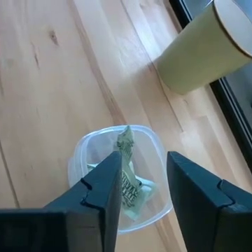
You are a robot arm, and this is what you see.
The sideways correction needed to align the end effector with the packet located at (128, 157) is 11 millimeters left.
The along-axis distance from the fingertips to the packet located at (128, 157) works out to 79 millimeters.
